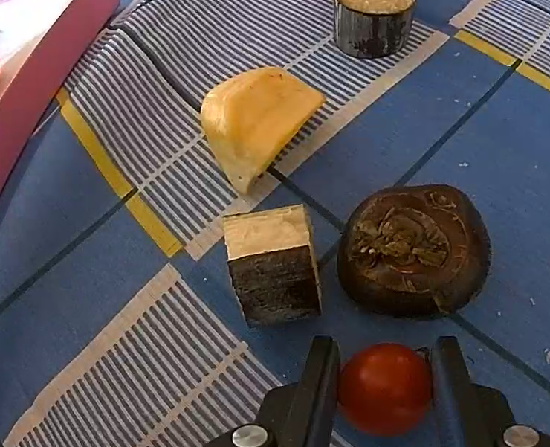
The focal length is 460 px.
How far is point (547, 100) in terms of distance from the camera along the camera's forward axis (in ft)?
0.524

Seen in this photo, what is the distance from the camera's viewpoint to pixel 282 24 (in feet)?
0.695

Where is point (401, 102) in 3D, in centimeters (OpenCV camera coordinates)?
(5.0, -4.9, 17.5)

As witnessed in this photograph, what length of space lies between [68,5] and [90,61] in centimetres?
3.6

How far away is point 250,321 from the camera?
0.127 metres

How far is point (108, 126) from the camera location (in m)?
0.191

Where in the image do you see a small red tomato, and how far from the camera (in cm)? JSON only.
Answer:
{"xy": [385, 388], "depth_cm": 10.7}

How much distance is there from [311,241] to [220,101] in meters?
0.064

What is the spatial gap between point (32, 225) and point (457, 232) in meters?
0.161

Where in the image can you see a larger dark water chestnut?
(415, 251)

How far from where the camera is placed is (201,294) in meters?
0.154

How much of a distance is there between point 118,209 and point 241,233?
74 millimetres

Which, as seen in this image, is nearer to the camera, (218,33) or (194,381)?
(194,381)

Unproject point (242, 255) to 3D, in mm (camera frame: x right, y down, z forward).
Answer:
(-9, 8, 122)

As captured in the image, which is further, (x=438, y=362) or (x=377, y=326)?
(x=377, y=326)

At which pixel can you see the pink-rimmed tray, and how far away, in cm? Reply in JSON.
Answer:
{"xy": [21, 96], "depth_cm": 20.3}

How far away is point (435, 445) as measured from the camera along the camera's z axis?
11.4 centimetres

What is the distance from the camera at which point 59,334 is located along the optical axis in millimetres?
157

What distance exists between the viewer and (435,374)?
0.100 metres

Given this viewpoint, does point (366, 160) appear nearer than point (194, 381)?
No
